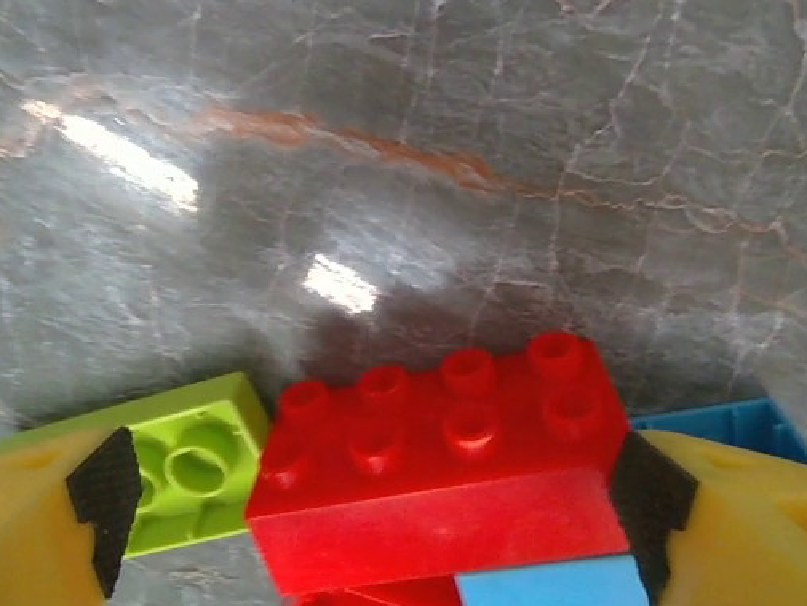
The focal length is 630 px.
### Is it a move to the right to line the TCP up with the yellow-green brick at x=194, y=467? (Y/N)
N

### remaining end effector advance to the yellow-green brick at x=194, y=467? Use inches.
0.9 inches

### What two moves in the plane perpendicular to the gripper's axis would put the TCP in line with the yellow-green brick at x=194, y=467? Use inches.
1.5 inches left and 1.1 inches down

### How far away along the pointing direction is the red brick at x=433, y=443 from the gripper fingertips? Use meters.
0.007 meters

